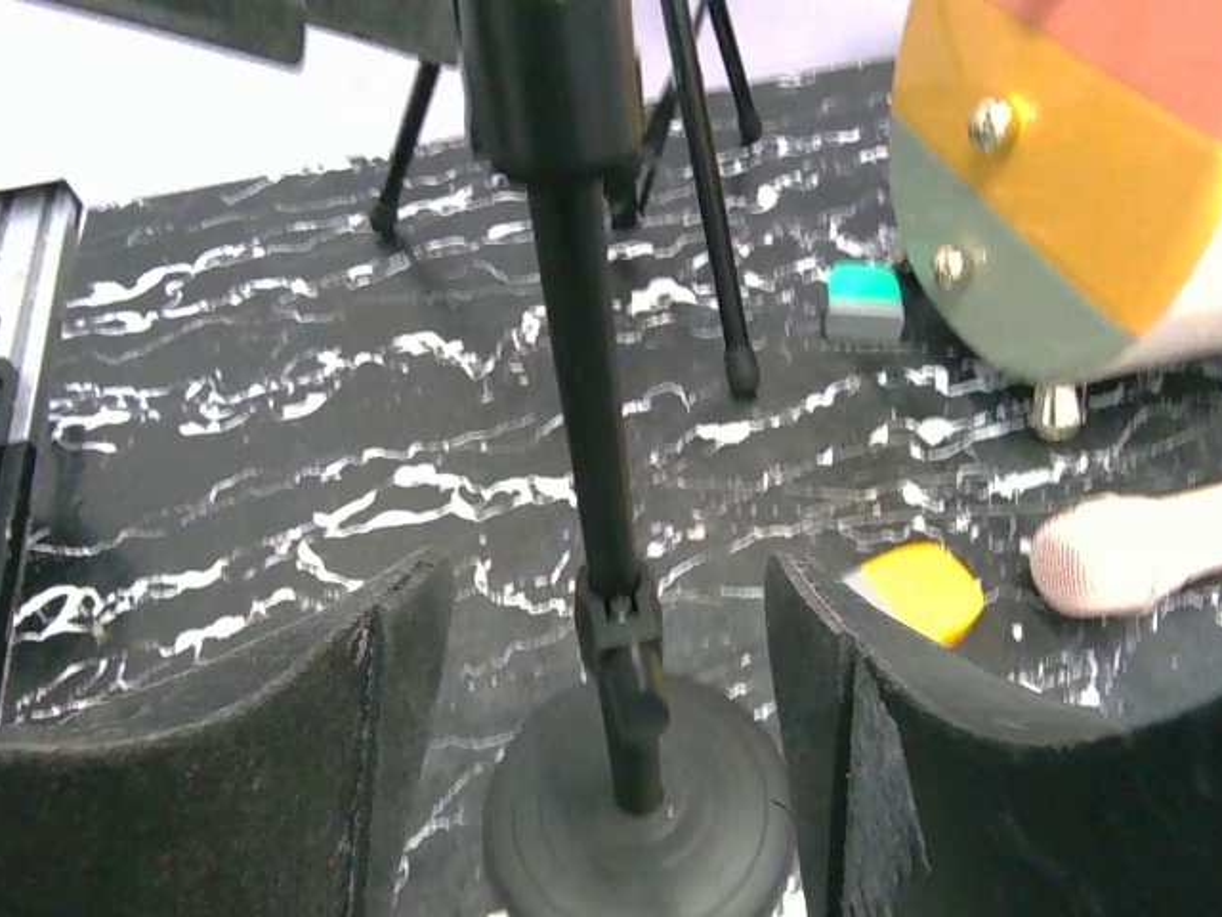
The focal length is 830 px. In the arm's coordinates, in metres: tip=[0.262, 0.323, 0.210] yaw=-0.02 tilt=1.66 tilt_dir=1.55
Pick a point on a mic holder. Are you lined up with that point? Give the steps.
Mic holder: at (638, 826)
Where the gripper would land if lowered straight down: (632, 908)
Gap right in the image ≈ 0.002 m
Gap up in the image ≈ 0.028 m
Image right, in the arm's axes = (cos(yaw), sin(yaw)) = (cos(-0.02), sin(-0.02)) = (1.000, -0.020)
Image up, in the arm's axes = (-sin(yaw), cos(yaw)) = (0.020, 1.000)
Move = gap right × image right + gap up × image up = 0.002 × (1.000, -0.020) + 0.028 × (0.020, 1.000) = (0.003, 0.028) m
Goal = tip + move = (0.262, 0.323) + (0.003, 0.028) = (0.265, 0.351) m
Length of the move = √(0.003² + 0.028²) = 0.028 m
Lined up (within 0.02 m)? 0.028 ≥ 0.02, so no
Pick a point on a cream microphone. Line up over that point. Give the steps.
Cream microphone: at (1121, 549)
Where the gripper would land if lowered straight down: (632, 908)
Gap right in the image ≈ 0.199 m
Gap up in the image ≈ 0.116 m
Image right, in the arm's axes = (cos(yaw), sin(yaw)) = (cos(-0.02), sin(-0.02)) = (1.000, -0.020)
Image up, in the arm's axes = (-sin(yaw), cos(yaw)) = (0.020, 1.000)
Move = gap right × image right + gap up × image up = 0.199 × (1.000, -0.020) + 0.116 × (0.020, 1.000) = (0.201, 0.112) m
Goal = tip + move = (0.262, 0.323) + (0.201, 0.112) = (0.463, 0.435) m
Length of the move = √(0.201² + 0.112²) = 0.230 m
Lined up before moving (within 0.02 m)? 0.230 ≥ 0.02, so no
